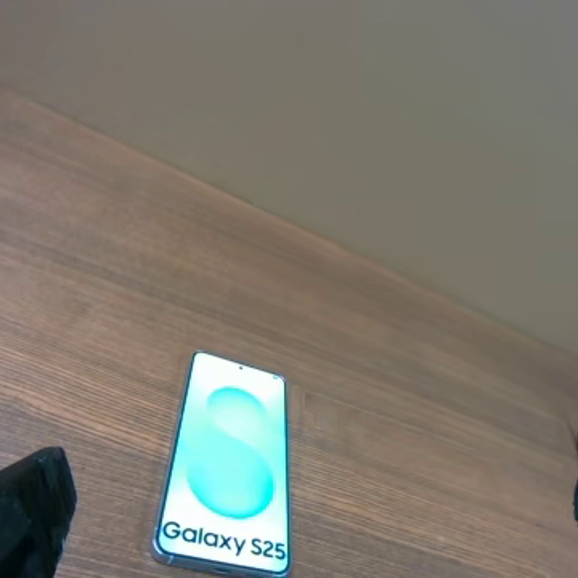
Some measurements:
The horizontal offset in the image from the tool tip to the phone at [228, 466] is 2 inches left.
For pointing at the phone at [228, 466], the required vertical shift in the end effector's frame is down.
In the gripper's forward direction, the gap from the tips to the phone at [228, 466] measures 6 inches.
